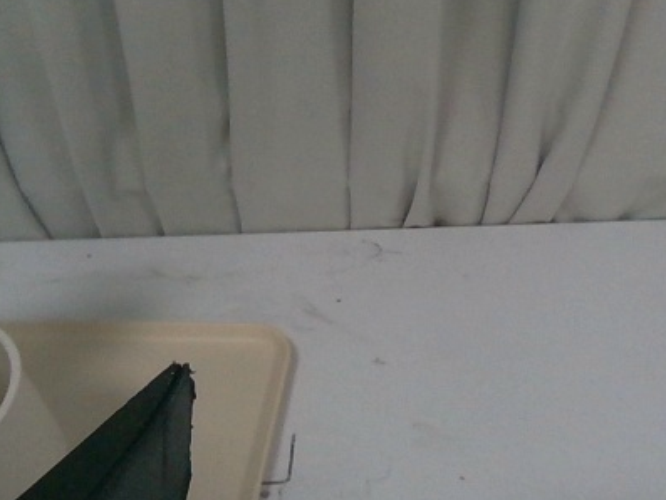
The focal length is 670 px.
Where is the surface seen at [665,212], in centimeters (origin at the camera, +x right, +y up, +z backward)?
(31.1, 3.5, -60.0)

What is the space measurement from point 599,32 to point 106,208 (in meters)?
0.42

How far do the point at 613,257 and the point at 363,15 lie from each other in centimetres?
29.9

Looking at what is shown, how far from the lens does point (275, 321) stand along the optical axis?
0.52m

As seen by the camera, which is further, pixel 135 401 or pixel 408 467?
pixel 408 467

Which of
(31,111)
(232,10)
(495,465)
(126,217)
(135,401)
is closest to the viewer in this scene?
(135,401)

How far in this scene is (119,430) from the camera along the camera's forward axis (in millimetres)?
85

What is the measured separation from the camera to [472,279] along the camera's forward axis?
1.799ft

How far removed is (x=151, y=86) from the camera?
1.617 feet

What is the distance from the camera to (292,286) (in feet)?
1.80

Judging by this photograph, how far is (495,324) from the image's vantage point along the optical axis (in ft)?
1.65

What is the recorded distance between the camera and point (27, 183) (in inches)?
22.31

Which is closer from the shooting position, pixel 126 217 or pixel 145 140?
pixel 145 140

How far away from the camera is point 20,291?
1.836ft

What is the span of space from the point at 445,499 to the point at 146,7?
36.8cm

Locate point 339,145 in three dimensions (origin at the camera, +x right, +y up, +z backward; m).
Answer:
(0.006, 0.085, -0.536)

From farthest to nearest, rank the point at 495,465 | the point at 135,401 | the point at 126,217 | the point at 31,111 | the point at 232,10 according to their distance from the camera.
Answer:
the point at 126,217 → the point at 31,111 → the point at 232,10 → the point at 495,465 → the point at 135,401

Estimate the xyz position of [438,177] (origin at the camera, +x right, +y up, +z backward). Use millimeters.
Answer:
(90, 62, -562)

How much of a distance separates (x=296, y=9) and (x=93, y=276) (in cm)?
27.7

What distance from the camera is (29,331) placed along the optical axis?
52.0cm

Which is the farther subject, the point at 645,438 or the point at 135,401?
the point at 645,438

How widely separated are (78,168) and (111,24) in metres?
0.12

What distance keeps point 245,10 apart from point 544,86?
0.23m
